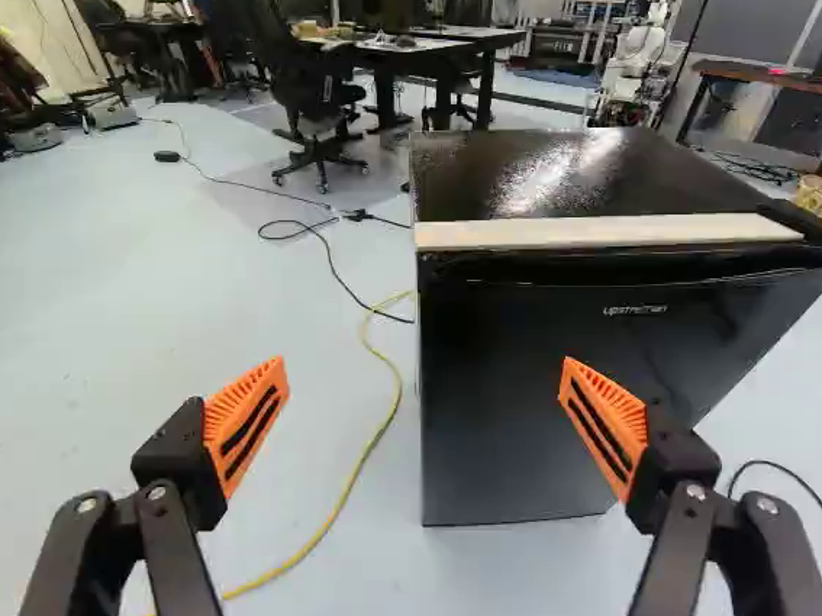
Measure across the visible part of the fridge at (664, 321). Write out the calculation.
Physical span ≈ 45.9 cm
Opposite edges: (418, 329), (799, 317)
Apparent span = sqrt((799 - 418)^2 + (329 - 317)^2) = 381 px
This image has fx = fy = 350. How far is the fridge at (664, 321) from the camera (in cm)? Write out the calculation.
Depth = focal length * physical span / apparent span = 350 * 45.9 / 381 = 42.2 cm
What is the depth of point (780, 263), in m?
0.36
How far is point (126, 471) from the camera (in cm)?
91.4
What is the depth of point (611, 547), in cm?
79.4
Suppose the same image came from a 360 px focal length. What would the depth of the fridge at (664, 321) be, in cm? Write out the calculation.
Depth = focal length * physical span / apparent span = 360 * 45.9 / 381 = 43.4 cm
